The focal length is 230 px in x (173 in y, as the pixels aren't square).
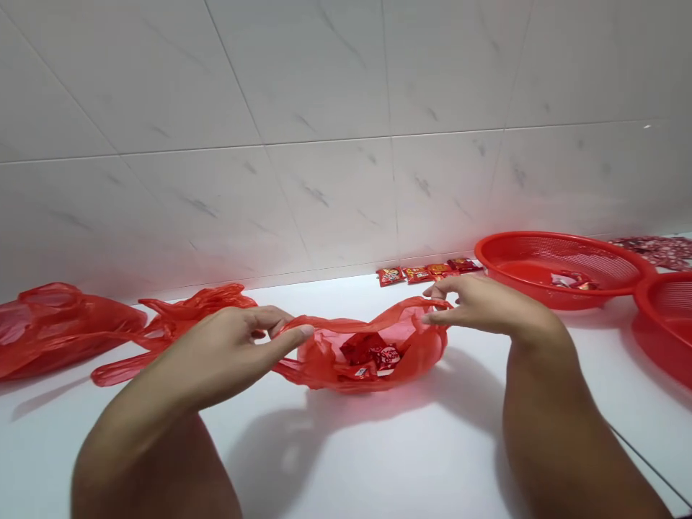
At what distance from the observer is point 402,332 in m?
0.433

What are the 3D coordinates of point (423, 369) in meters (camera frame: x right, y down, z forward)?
(0.111, 0.208, 0.311)

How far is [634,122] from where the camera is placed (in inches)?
16.94

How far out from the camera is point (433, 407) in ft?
1.068

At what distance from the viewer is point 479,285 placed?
0.219m

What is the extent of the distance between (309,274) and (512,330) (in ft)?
1.942

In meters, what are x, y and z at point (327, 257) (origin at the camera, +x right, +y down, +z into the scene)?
(-0.046, -0.008, 0.669)

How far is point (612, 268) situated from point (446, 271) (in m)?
0.467

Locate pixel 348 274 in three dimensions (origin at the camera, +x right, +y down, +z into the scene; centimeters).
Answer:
(1.2, 6.1, 71.1)

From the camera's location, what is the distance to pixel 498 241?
1.755 feet

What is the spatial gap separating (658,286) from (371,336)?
526mm

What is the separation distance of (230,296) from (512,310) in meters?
0.606

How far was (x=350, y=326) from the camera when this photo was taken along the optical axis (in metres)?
0.306

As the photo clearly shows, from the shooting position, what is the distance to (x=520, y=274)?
0.549m

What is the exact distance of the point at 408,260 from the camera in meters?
0.689

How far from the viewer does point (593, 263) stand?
0.552 meters

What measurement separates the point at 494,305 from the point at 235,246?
61.6cm
